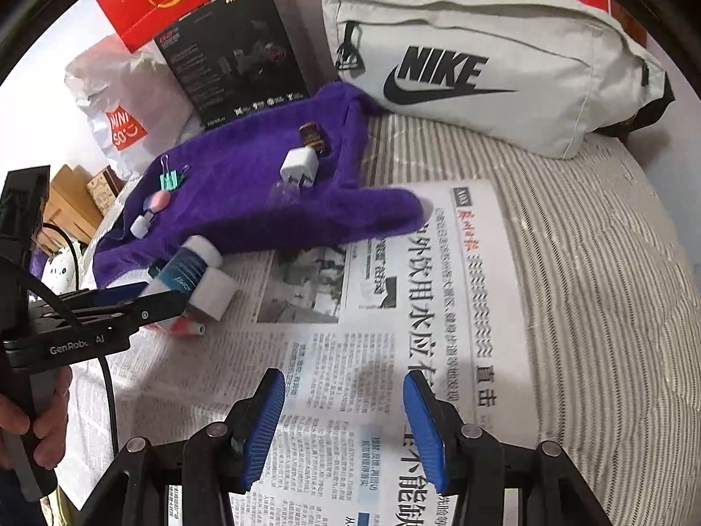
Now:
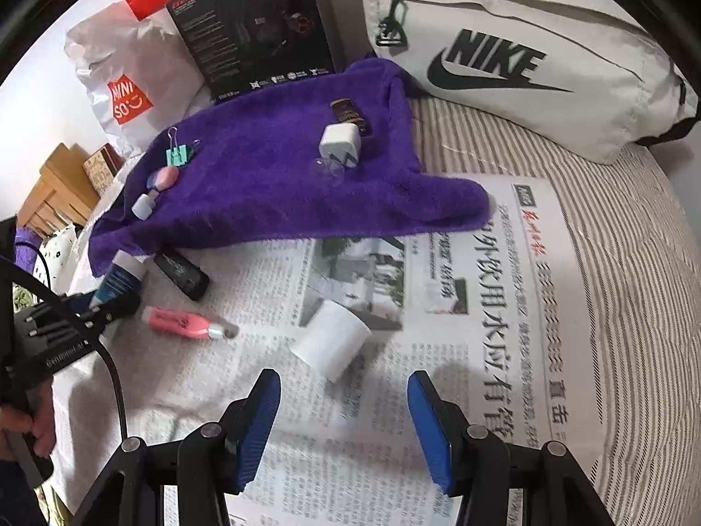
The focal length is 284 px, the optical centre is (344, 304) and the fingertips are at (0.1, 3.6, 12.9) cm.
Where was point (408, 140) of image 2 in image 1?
[351, 159]
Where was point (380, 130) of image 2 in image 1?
[337, 151]
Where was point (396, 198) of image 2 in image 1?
[335, 212]
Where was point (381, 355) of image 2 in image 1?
[319, 344]
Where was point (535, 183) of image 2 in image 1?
[475, 184]
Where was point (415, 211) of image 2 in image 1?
[353, 222]
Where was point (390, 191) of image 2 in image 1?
[328, 207]
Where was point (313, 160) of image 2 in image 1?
[274, 183]
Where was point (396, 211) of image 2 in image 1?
[337, 223]
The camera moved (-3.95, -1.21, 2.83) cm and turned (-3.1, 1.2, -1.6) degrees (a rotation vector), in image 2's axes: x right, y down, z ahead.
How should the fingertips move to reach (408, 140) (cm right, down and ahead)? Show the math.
Match in image 1: (351, 159)
Lens distortion: too large to triangulate
Depth by eye ≈ 16.5 cm
Right of the camera ≈ 4.3 cm
Down from the camera ≈ -11.0 cm
Offset = (right, down, depth) - fingertips = (4.3, -11.0, 16.5) - (0.1, 3.6, 12.9) = (4.2, -14.6, 3.6) cm
Would the fingertips close on that exact spot? no
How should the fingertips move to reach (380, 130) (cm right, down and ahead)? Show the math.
Match in image 1: (337, 151)
Lens distortion: too large to triangulate
Depth by eye ≈ 22.1 cm
Right of the camera ≈ 3.2 cm
Down from the camera ≈ -15.7 cm
Offset = (right, down, depth) - fingertips = (3.2, -15.7, 22.1) - (0.1, 3.6, 12.9) = (3.1, -19.3, 9.2) cm
Would the fingertips close on that exact spot? no
